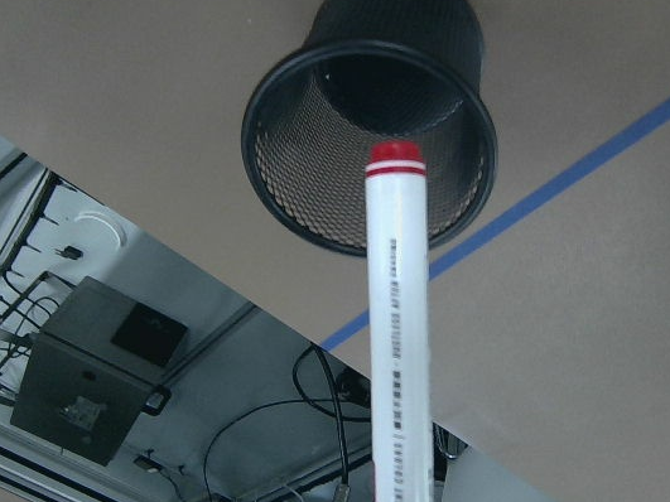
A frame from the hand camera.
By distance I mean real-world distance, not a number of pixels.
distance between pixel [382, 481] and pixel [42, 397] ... 1.64 m
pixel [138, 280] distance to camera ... 1.55 m
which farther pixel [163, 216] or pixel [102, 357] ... pixel [102, 357]
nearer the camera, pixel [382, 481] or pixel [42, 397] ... pixel [382, 481]
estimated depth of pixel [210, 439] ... 2.01 m
